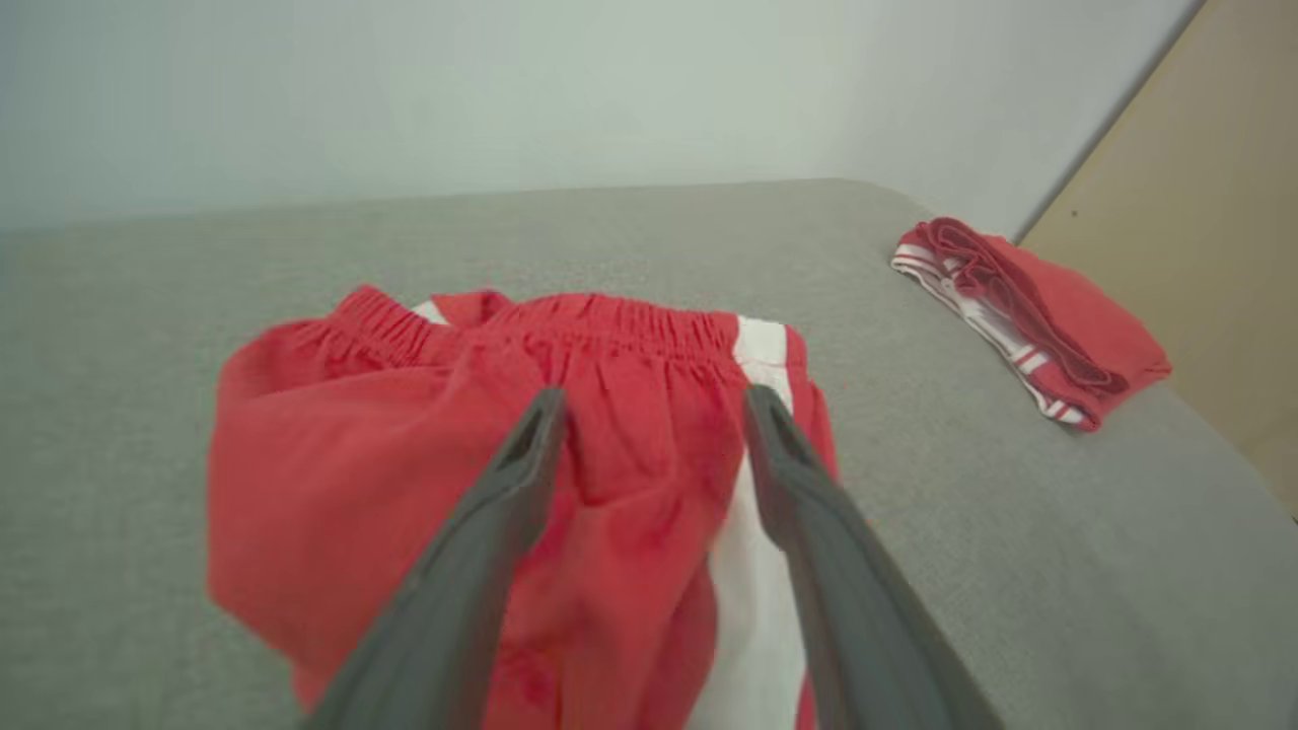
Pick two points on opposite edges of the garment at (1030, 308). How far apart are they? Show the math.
Physical span ~ 16.3 cm
Edge pixels: (938, 218), (1124, 399)
Span in the image = sqrt((1124 - 938)**2 + (399 - 218)**2) = 260 px
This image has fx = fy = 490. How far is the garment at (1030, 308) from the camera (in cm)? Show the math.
Depth = focal length * physical span / span in the image = 490 * 16.3 / 260 = 30.7 cm
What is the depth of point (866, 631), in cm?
6.3
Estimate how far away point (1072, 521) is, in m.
0.243
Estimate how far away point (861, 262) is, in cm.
36.3
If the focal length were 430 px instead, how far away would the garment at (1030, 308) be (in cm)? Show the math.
Depth = focal length * physical span / span in the image = 430 * 16.3 / 260 = 27.0 cm
